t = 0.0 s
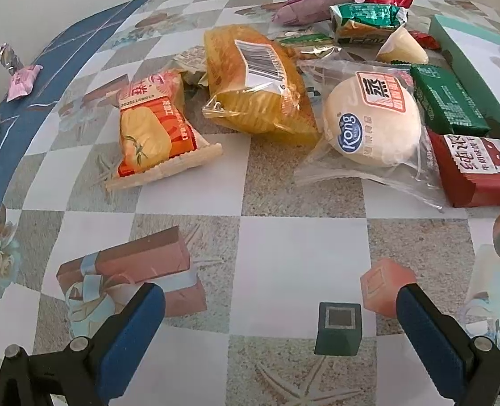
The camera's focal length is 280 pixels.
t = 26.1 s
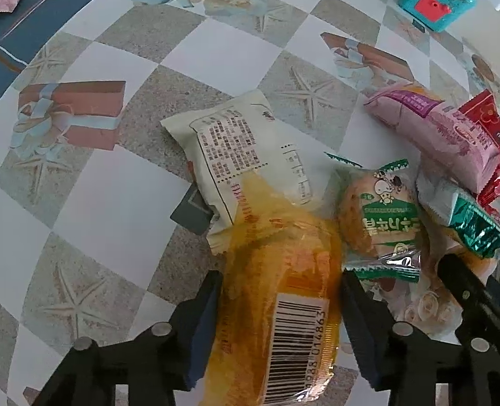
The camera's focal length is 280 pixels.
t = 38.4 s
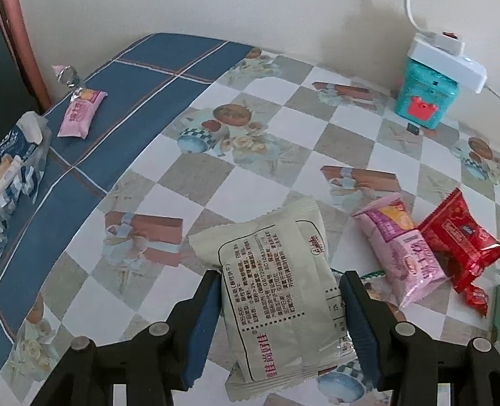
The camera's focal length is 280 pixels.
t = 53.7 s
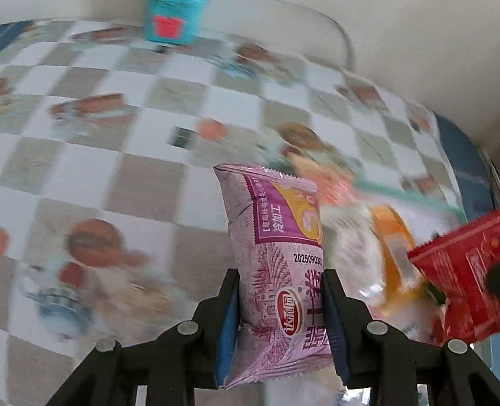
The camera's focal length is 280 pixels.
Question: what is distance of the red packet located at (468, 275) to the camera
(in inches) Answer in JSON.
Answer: {"value_in": 4.9}

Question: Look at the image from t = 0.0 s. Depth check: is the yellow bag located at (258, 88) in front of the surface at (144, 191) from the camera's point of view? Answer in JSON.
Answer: {"value": true}

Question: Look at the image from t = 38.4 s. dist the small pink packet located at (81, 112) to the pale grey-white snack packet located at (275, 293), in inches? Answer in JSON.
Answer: {"value_in": 15.0}

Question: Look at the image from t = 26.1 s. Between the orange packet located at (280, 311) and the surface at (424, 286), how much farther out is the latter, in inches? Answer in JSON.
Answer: {"value_in": 2.6}

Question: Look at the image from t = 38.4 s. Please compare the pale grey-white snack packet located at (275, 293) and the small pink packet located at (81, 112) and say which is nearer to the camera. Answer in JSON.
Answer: {"value": "pale grey-white snack packet"}

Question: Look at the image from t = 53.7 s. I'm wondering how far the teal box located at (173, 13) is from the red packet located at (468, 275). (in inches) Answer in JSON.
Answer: {"value_in": 16.4}

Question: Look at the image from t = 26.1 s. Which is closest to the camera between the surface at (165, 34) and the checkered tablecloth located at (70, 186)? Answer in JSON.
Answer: {"value": "checkered tablecloth located at (70, 186)"}

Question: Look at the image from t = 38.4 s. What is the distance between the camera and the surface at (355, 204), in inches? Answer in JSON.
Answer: {"value_in": 10.8}

